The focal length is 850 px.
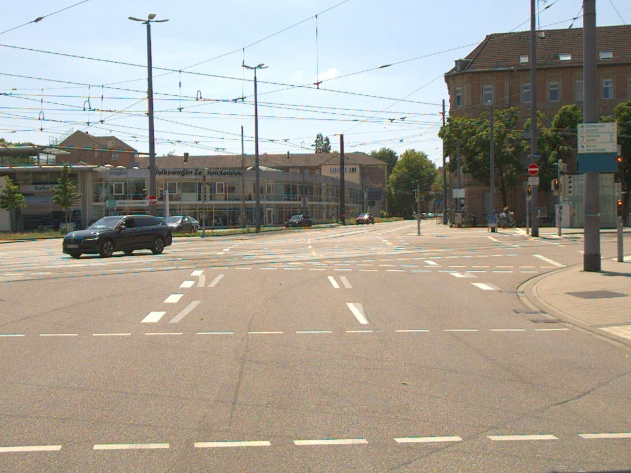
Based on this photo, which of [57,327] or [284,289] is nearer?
[57,327]

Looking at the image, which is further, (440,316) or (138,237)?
(138,237)

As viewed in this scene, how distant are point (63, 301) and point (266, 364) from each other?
7.88 m

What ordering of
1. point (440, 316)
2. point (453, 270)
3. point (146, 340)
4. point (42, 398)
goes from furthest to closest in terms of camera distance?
point (453, 270) → point (440, 316) → point (146, 340) → point (42, 398)

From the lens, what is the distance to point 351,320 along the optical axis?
43.4 ft

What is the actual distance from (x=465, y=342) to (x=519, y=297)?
655 cm

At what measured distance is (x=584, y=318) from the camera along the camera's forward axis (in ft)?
44.5

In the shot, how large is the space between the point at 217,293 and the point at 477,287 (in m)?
5.85

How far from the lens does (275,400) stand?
24.1ft

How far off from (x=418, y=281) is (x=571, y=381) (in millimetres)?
12144

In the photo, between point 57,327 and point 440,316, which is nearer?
point 57,327

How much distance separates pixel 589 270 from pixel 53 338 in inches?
641

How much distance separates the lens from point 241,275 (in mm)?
21508

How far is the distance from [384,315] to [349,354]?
4127 mm

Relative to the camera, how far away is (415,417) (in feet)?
22.3

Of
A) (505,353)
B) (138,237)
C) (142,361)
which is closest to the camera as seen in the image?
(142,361)

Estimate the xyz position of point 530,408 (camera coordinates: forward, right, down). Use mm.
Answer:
(7191, 1768, 1349)

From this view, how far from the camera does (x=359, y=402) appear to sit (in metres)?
7.40

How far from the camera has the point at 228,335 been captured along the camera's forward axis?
1143 centimetres

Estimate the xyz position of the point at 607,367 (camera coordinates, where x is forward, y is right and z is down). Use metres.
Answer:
(9.22, 3.07, 1.32)

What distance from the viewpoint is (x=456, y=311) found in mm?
14584

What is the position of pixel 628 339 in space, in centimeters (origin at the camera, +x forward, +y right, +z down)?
(1138, 406, 127)

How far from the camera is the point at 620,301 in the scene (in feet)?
51.1
